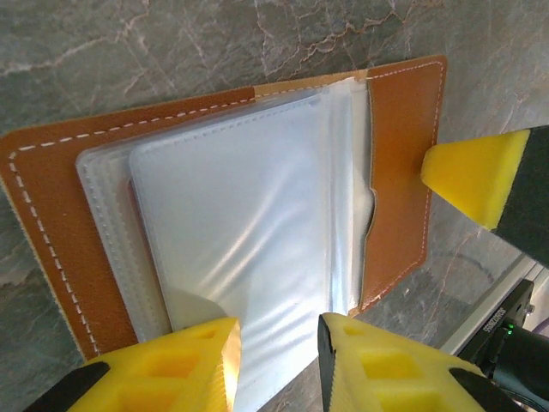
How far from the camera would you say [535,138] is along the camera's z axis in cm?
10.5

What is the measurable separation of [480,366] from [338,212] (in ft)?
1.027

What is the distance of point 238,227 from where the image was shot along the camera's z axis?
0.315 ft

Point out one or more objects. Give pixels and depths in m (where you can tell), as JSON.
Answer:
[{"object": "card holder", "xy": [241, 197], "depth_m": 0.094}, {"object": "clear sleeves", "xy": [215, 258]}]

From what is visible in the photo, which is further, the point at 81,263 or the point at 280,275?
the point at 280,275

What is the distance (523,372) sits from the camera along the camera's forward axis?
30.4 centimetres

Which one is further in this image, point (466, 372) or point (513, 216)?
point (513, 216)

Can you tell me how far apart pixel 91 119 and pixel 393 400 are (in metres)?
0.079

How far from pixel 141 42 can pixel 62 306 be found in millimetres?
63

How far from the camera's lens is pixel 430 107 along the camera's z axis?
0.154 metres

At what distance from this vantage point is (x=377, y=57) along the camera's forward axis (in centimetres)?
12.4

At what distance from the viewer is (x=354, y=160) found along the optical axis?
12.6 cm

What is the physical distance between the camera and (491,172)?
0.115m

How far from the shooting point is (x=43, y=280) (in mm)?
74

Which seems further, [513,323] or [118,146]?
[513,323]

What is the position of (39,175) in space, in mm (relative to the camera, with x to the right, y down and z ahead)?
(-47, -6, 67)

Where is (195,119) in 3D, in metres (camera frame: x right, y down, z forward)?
(-0.019, -0.022, 0.084)

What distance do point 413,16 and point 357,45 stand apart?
0.036 m
